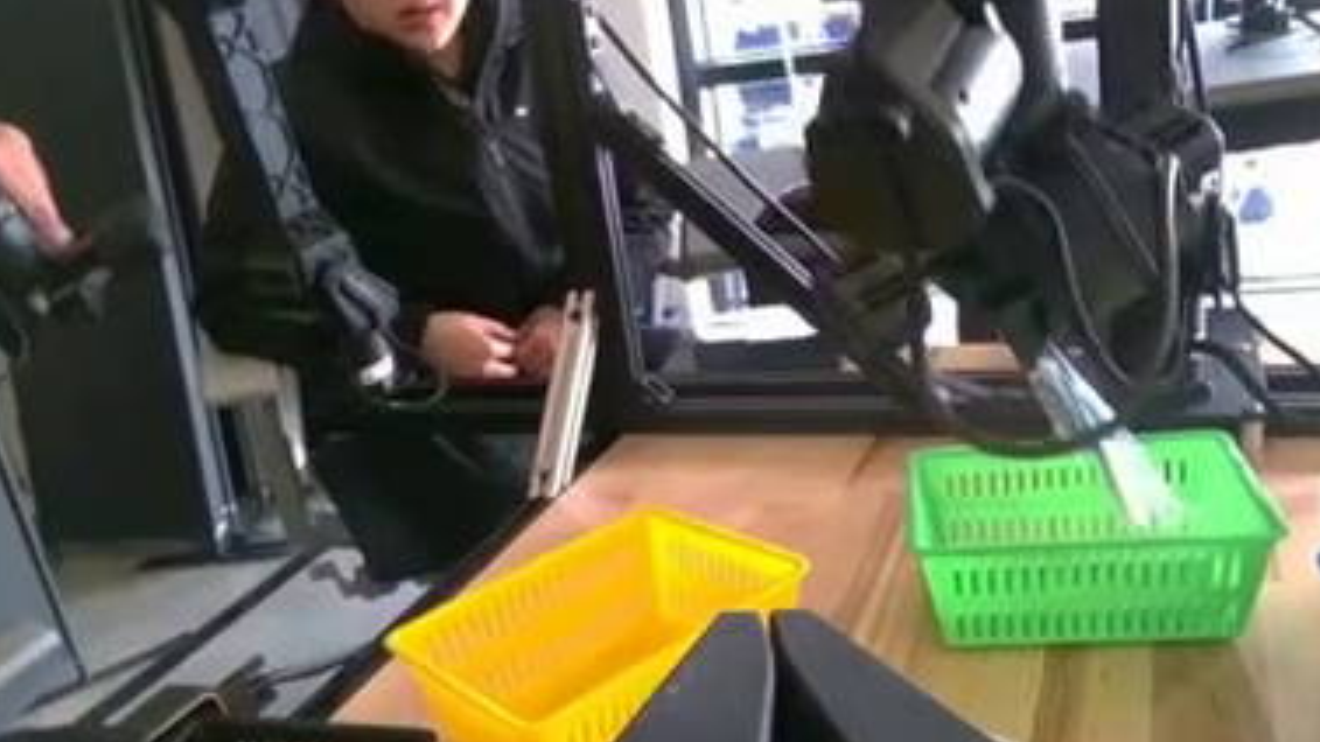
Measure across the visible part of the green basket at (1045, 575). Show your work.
Real size ≈ 14.8 cm
Edge pixels: (912, 549), (1282, 532)
Apparent size = sqrt((1282 - 912)^2 + (549 - 532)^2) = 370 px
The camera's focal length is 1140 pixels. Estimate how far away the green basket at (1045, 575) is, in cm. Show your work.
Depth = focal length * real size / apparent size = 1140 * 14.8 / 370 = 45.6 cm
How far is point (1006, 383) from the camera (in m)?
0.772
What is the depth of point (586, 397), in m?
0.820
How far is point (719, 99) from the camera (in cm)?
354.2
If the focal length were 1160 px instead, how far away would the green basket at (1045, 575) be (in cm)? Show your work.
Depth = focal length * real size / apparent size = 1160 * 14.8 / 370 = 46.4 cm
